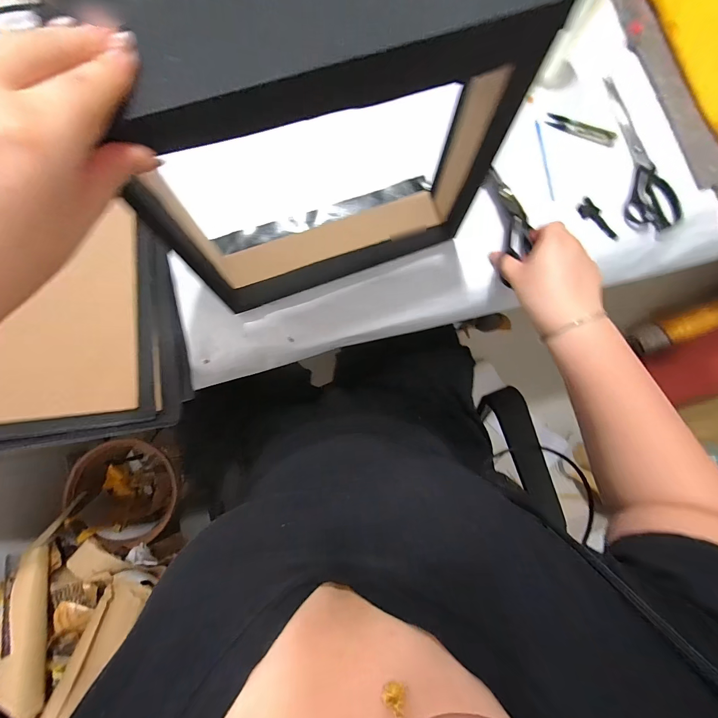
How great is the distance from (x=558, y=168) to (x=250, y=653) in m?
0.609

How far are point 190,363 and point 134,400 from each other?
0.228 feet

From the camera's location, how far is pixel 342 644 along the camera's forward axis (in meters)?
0.186

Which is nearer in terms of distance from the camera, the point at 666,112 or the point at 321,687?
the point at 321,687

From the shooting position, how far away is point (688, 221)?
476mm

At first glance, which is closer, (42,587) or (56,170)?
(56,170)

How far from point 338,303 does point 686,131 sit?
0.561 metres

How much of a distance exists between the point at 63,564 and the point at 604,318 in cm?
97.0

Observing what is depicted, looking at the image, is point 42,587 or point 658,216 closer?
point 658,216

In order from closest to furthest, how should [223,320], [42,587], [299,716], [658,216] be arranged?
[299,716] < [223,320] < [658,216] < [42,587]

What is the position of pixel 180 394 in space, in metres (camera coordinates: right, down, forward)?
(-0.211, 0.042, 0.392)

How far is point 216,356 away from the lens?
40.6cm

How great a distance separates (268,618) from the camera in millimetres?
200

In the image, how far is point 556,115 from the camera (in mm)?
478

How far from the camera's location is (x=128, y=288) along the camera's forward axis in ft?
1.291

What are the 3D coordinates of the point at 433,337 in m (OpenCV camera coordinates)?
(0.127, -0.037, 0.566)

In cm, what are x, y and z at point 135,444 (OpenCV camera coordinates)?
(-59.6, 22.6, 88.5)

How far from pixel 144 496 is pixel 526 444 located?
0.930 meters

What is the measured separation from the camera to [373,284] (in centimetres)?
44.8

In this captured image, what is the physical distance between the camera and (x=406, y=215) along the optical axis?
437 mm

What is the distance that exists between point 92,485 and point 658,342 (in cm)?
167.9

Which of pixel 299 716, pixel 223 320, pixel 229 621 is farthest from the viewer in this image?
pixel 223 320

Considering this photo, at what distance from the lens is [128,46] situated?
169 millimetres
